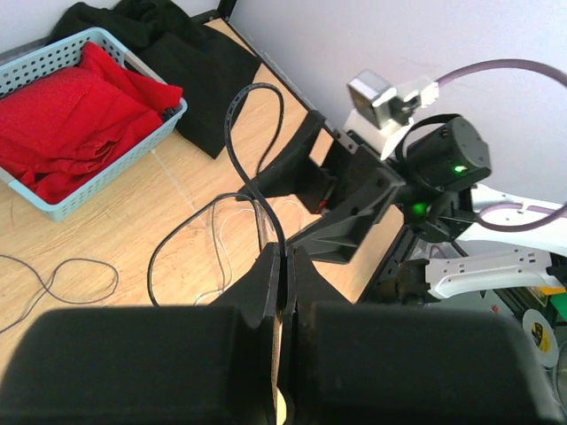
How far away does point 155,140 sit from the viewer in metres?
0.62

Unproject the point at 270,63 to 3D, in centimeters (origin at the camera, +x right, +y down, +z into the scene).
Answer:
(-3.5, -39.6, 91.3)

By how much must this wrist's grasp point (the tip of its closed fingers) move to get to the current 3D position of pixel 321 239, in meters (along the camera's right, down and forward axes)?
(0.040, 0.006, 0.170)

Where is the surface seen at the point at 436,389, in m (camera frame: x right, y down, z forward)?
(0.013, 0.015, 0.030)

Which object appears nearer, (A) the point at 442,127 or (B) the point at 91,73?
(A) the point at 442,127

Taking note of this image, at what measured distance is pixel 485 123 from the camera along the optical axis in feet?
2.40

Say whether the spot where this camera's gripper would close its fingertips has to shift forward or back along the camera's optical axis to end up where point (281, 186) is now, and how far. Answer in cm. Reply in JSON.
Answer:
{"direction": "forward", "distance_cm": 24.0}

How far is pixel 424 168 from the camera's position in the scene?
353 millimetres

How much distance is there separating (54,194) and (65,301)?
155mm

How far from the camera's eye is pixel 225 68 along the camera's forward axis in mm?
770

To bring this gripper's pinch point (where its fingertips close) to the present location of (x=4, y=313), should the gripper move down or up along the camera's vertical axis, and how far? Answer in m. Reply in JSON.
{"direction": "down", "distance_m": 0.117}

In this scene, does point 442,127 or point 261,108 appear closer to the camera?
point 442,127

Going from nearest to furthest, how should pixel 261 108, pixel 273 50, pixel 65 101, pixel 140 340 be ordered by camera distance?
pixel 140 340, pixel 65 101, pixel 261 108, pixel 273 50

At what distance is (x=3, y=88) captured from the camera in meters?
0.52

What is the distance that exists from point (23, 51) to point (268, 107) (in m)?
0.47

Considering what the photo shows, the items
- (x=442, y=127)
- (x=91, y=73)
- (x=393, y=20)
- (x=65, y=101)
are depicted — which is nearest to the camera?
(x=442, y=127)

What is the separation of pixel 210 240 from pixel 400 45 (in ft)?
1.85

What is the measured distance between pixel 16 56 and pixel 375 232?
77.9cm

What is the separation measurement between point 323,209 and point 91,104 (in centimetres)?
43.5

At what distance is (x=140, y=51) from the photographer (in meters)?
0.65

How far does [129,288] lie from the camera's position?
542mm

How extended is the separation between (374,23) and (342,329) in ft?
2.74

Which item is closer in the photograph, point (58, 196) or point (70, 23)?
point (58, 196)

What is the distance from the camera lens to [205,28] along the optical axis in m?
0.78

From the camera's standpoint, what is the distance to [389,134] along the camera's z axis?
0.31m

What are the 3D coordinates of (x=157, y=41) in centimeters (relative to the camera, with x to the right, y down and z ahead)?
(-24.2, -32.9, 65.6)

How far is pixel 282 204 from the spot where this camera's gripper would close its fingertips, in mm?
590
